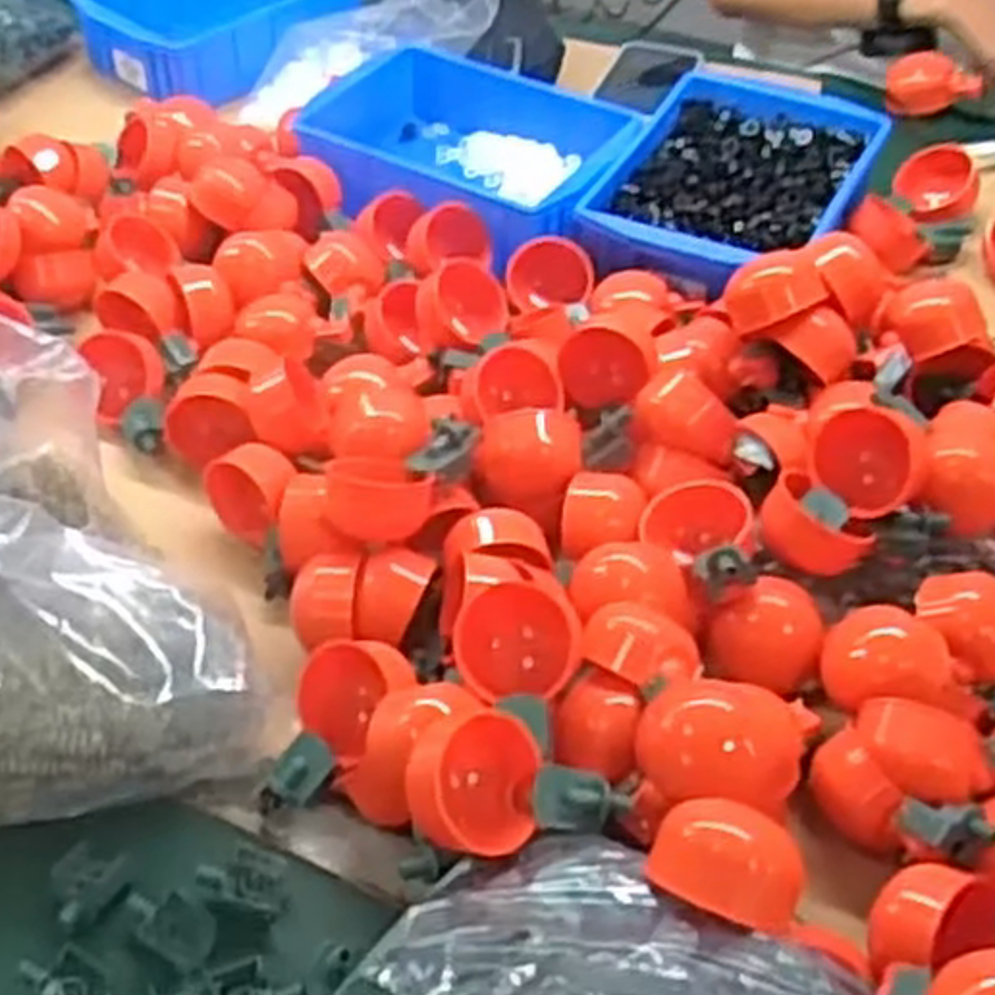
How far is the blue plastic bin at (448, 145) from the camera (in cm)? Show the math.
Opposite edges: (304, 107), (584, 196)
Actual size ≈ 24.3 cm
Size in pixels = √((584 − 304)² + (196 − 107)²) = 294 px
Focal length ≈ 1340 px
Distance from the camera = focal length × actual size / size in pixels = 1340 × 24.3 / 294 = 110.8 cm
